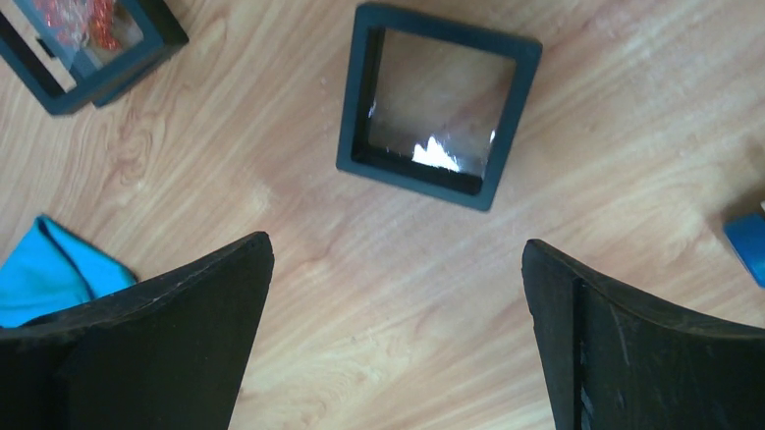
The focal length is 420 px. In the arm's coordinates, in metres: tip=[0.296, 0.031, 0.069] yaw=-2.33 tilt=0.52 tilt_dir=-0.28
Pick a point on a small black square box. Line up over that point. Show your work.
Small black square box: at (464, 187)
Going straight down, the gripper lands at: (420, 201)
Offset right in the image ≈ 0.017 m
Offset up in the image ≈ 0.005 m
Image right, in the arm's axes = (cos(yaw), sin(yaw)) = (cos(-2.33), sin(-2.33)) = (-0.688, -0.725)
Image up, in the arm's axes = (-sin(yaw), cos(yaw)) = (0.725, -0.688)
Move = offset right · image right + offset up · image up = 0.017 · (-0.688, -0.725) + 0.005 · (0.725, -0.688) = (-0.008, -0.016) m
Goal = tip + move = (0.296, 0.031) + (-0.008, -0.016) = (0.288, 0.015) m
Distance to move = √((-0.008)² + (-0.016)²) = 0.018 m
Lined up already (within 0.02 m)? 0.018 < 0.02, so yes
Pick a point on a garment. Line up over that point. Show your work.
Garment: at (59, 273)
Going straight down, the gripper lands at: (420, 201)
Offset right in the image ≈ -0.261 m
Offset up in the image ≈ -0.088 m
Image right, in the arm's axes = (cos(yaw), sin(yaw)) = (cos(-2.33), sin(-2.33)) = (-0.688, -0.725)
Image up, in the arm's axes = (-sin(yaw), cos(yaw)) = (0.725, -0.688)
Move = offset right · image right + offset up · image up = -0.261 · (-0.688, -0.725) + (-0.088) · (0.725, -0.688) = (0.116, 0.250) m
Goal = tip + move = (0.296, 0.031) + (0.116, 0.250) = (0.412, 0.281) m
Distance to move = √(0.116² + 0.250²) = 0.276 m
Lined up already (within 0.02 m)? 0.276 ≥ 0.02, so no
